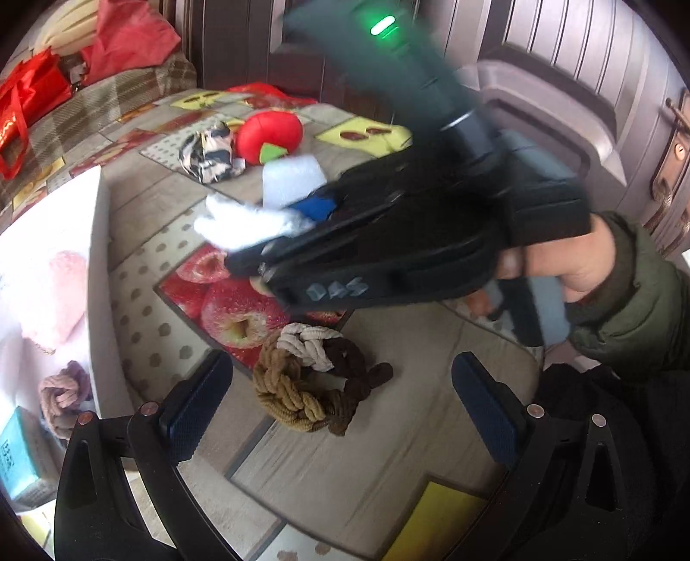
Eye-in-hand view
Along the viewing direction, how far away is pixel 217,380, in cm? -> 9.2
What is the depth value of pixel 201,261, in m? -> 0.174
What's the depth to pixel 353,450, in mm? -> 115
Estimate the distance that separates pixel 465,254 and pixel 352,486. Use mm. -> 117
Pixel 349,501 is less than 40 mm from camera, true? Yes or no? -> No
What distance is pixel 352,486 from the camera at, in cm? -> 10.2
